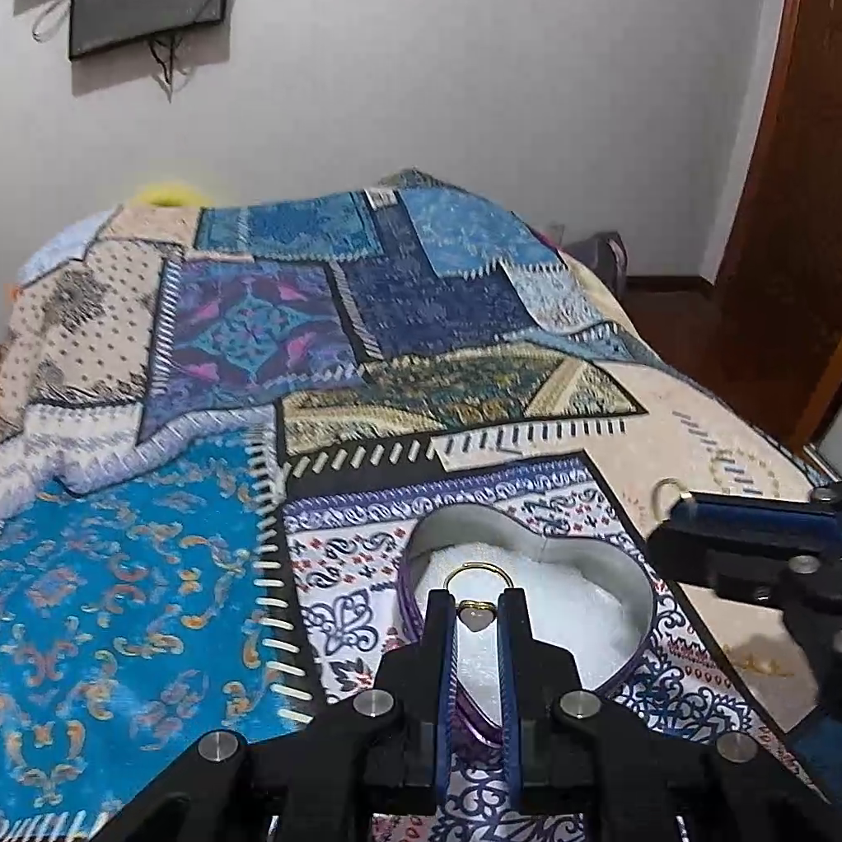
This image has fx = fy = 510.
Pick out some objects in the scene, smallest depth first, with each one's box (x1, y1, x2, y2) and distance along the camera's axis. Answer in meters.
- heart-shaped metal tin: [397, 503, 656, 746]; 0.207 m
- yellow cloth: [131, 182, 212, 207]; 0.968 m

